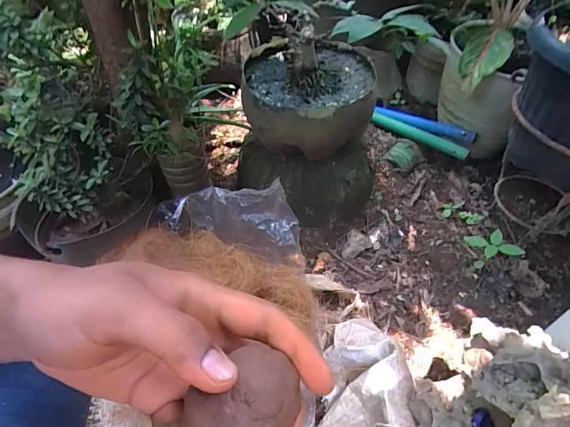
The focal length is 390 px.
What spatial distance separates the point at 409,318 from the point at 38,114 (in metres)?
0.751

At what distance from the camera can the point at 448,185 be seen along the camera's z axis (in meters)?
0.922

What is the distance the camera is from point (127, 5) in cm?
49.3

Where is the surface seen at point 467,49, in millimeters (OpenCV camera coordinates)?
(377, -340, 809)

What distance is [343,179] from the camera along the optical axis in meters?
0.778

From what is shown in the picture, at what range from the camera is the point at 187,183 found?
744 mm

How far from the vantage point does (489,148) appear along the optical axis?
0.916 meters

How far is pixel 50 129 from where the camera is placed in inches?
26.58

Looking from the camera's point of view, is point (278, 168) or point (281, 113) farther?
point (278, 168)

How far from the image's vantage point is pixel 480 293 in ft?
2.419

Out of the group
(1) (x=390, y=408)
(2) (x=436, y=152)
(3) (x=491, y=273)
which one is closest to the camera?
(1) (x=390, y=408)

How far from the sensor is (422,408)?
511mm

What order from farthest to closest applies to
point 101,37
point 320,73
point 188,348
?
point 320,73, point 101,37, point 188,348

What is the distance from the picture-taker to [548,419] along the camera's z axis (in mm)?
411

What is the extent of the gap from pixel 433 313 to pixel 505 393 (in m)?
0.260

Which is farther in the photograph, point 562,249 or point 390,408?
point 562,249

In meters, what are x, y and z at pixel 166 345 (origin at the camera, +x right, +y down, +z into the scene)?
(-0.047, 0.053, 0.157)

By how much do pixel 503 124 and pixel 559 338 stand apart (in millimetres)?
439

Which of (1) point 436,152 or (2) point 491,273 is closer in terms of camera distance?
(2) point 491,273

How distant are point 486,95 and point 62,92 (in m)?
0.806

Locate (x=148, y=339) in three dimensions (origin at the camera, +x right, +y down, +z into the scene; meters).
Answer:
(-0.055, 0.051, 0.158)

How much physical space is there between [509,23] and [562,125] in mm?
447

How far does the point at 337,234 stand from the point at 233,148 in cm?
37.9
